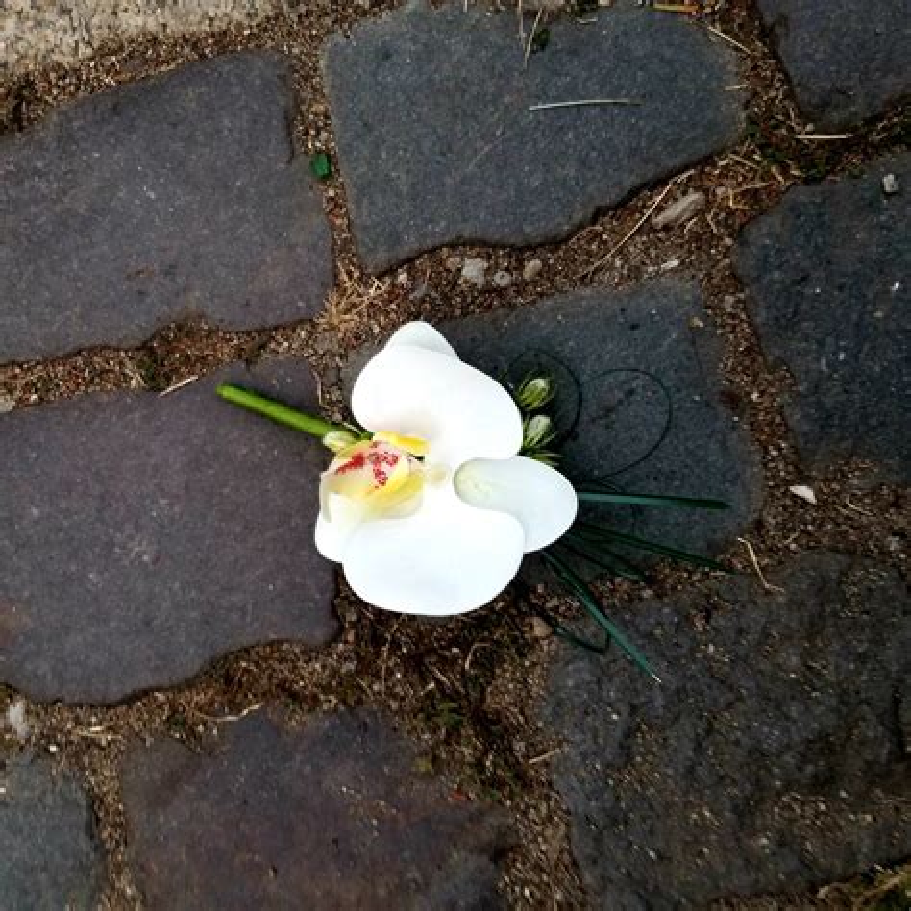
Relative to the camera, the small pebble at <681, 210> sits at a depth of 523 millimetres.
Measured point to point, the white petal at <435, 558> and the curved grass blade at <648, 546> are 71 millimetres apart.
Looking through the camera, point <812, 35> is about 513 millimetres away.
